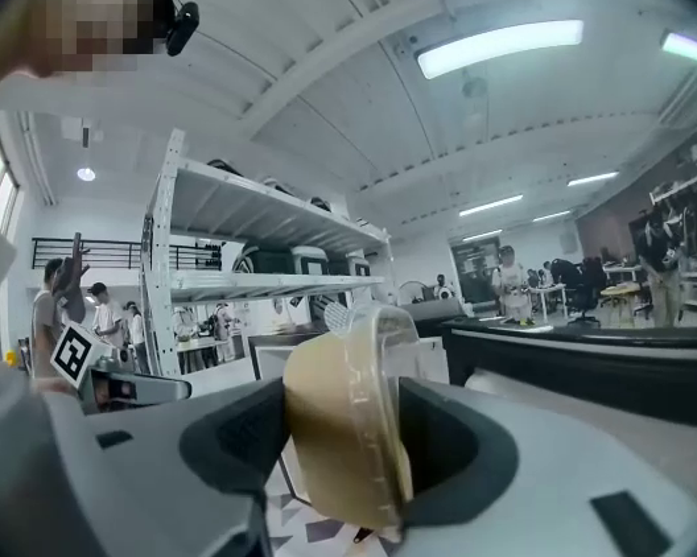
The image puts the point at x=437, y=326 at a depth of 21.3cm.
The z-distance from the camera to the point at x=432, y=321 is 22.6cm.
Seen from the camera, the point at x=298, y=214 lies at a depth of 113.8cm.
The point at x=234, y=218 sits 102.5cm from the camera.
